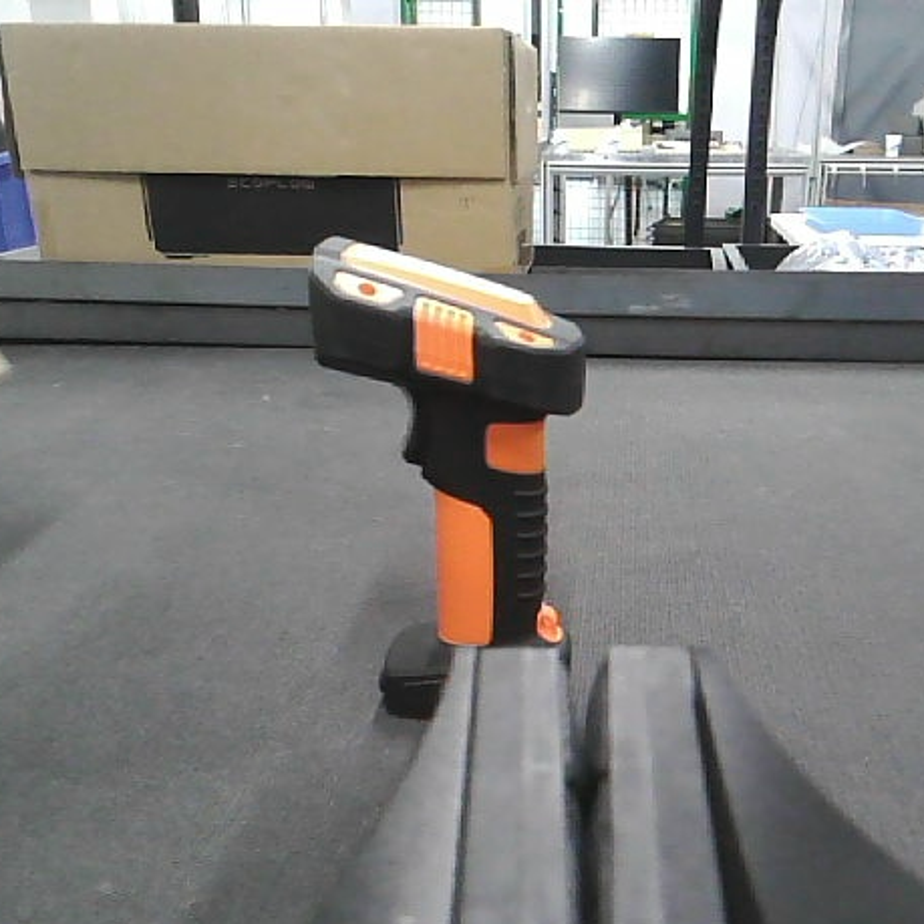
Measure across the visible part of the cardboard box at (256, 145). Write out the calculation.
Real size: about 50.3 cm
Endpoints: (13, 142), (536, 150)
Apparent size = sqrt((536 - 13)^2 + (150 - 142)^2) = 523 px
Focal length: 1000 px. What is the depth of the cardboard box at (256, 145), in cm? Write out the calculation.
Distance = focal length * real size / apparent size = 1000 * 50.3 / 523 = 96.2 cm
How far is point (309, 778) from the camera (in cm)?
37.5
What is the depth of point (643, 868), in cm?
7.6
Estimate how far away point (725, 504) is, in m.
0.628
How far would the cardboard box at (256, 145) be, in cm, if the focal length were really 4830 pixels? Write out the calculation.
Distance = focal length * real size / apparent size = 4830 * 50.3 / 523 = 464.5 cm
